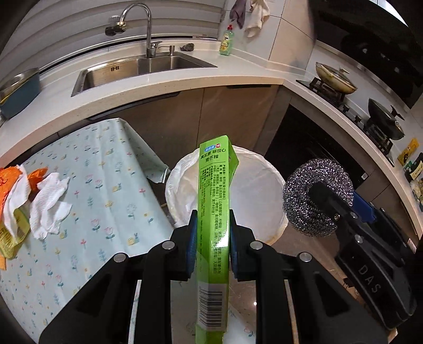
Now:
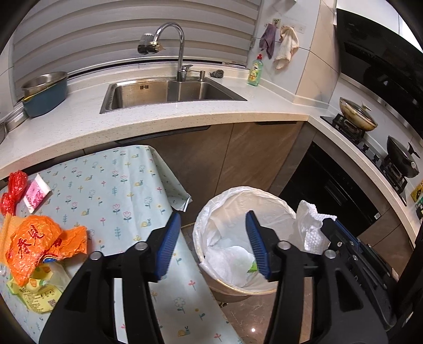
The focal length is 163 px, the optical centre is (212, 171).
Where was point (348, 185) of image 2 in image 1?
[330, 145]
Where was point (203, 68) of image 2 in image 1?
[173, 43]
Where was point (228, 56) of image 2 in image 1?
[199, 30]
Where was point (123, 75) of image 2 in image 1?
[94, 60]
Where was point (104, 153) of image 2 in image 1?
[77, 132]
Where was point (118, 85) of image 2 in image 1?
[88, 70]
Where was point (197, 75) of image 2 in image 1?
[167, 50]
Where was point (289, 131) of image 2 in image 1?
[264, 95]
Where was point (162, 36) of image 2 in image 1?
[129, 17]
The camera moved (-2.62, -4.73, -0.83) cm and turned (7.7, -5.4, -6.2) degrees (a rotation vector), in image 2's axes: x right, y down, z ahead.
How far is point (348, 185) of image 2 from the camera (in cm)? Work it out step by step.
Same point in image 1: (330, 145)
Lens distortion: too large to triangulate
Depth ≈ 63.0 cm
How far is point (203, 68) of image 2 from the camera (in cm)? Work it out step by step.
Same point in image 1: (173, 43)
Lens distortion: too large to triangulate
Depth ≈ 86.8 cm
